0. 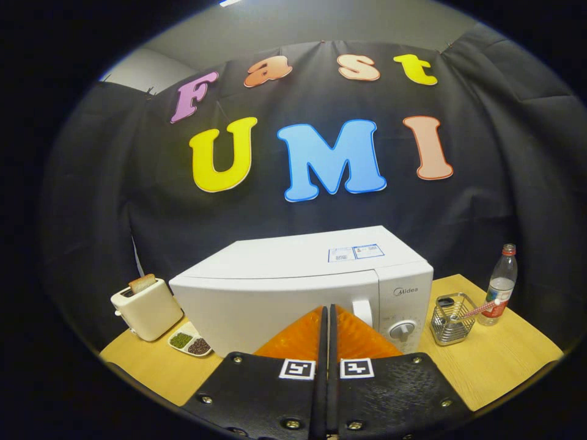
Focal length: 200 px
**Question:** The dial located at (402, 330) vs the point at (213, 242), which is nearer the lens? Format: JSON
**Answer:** {"answer": "dial located at (402, 330)"}

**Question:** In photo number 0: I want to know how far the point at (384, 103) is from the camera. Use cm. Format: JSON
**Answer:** {"answer_cm": 57.4}

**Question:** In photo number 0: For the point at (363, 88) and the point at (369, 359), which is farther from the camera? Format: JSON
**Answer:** {"answer": "point at (363, 88)"}

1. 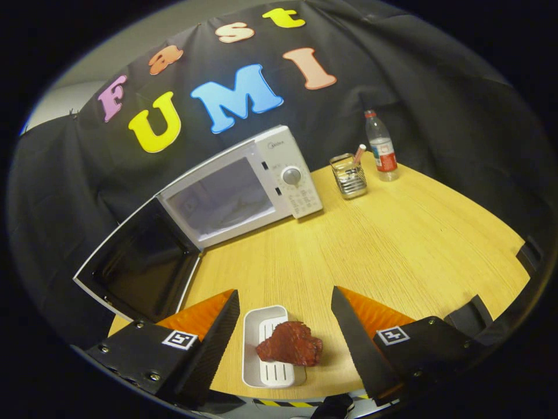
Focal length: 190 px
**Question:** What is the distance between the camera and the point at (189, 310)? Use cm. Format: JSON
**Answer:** {"answer_cm": 9.5}

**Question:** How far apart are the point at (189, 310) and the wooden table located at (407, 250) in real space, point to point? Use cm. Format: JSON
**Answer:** {"answer_cm": 29.3}

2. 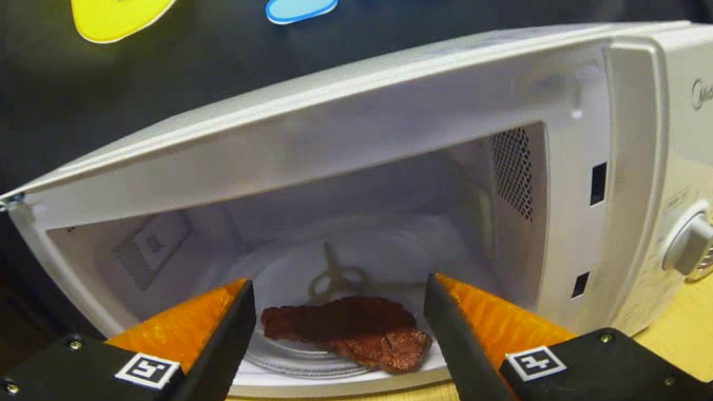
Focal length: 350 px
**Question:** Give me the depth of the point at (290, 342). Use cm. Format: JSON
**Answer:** {"answer_cm": 24.1}

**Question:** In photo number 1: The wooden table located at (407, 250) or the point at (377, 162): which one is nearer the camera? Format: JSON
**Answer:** {"answer": "wooden table located at (407, 250)"}

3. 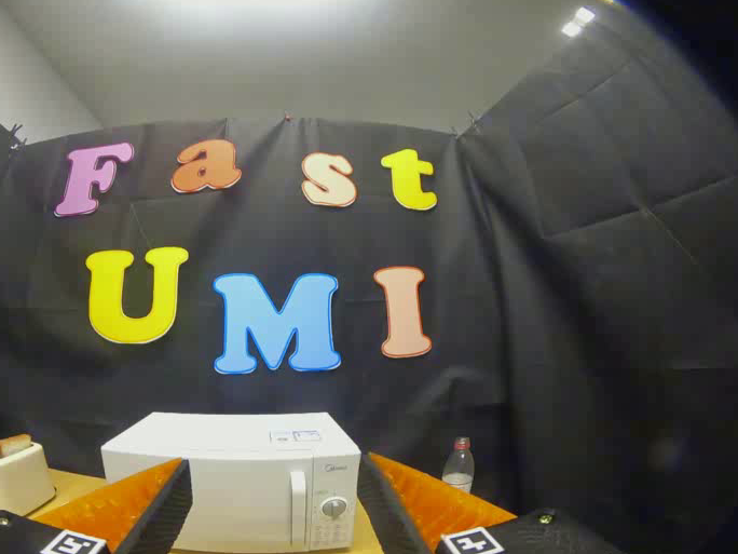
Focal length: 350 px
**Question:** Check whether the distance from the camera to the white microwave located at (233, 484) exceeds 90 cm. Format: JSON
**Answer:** {"answer": false}

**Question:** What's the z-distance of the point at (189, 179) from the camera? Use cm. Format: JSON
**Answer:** {"answer_cm": 99.0}

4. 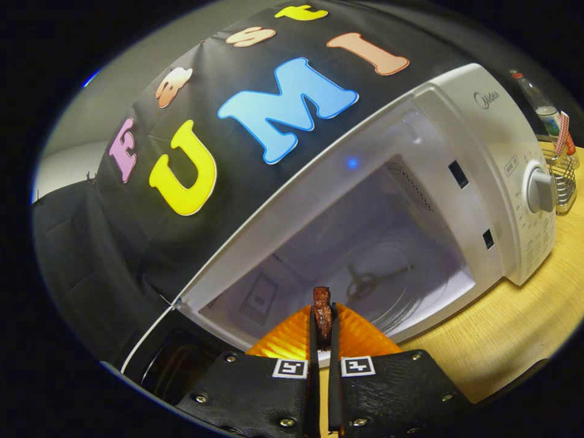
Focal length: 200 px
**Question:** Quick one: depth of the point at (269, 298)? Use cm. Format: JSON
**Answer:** {"answer_cm": 29.9}

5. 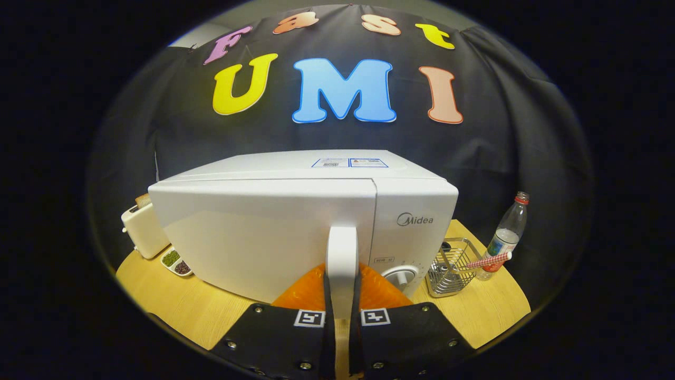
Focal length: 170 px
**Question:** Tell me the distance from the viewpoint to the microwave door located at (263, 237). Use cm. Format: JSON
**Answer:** {"answer_cm": 13.5}

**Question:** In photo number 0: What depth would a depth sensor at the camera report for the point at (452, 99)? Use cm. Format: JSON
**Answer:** {"answer_cm": 47.6}

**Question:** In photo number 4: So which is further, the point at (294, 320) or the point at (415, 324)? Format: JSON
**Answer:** {"answer": "point at (415, 324)"}

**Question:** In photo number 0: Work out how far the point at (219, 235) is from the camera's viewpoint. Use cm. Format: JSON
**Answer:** {"answer_cm": 73.0}

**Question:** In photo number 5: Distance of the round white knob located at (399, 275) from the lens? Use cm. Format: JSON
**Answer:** {"answer_cm": 14.3}

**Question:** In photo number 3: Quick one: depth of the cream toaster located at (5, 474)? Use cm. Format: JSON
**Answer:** {"answer_cm": 26.6}

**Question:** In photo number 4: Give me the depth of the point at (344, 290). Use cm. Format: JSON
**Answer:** {"answer_cm": 28.7}

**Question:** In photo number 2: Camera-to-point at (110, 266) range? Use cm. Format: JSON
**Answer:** {"answer_cm": 19.4}

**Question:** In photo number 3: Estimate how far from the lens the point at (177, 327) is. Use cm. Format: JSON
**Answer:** {"answer_cm": 83.3}

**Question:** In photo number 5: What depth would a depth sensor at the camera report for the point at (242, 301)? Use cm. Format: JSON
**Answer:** {"answer_cm": 21.3}

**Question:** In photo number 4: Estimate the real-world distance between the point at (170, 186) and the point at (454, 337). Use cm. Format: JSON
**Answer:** {"answer_cm": 84.1}

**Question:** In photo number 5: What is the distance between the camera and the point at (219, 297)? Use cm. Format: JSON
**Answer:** {"answer_cm": 20.6}

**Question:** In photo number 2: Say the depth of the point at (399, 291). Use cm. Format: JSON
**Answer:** {"answer_cm": 27.1}

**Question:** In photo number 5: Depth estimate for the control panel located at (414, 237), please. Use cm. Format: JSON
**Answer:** {"answer_cm": 12.9}

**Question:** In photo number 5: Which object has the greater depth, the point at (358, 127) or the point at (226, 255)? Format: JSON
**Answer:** {"answer": "point at (358, 127)"}

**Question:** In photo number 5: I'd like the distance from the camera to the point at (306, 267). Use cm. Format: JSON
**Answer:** {"answer_cm": 14.5}

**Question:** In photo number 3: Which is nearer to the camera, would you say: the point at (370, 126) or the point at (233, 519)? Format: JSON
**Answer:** {"answer": "point at (233, 519)"}

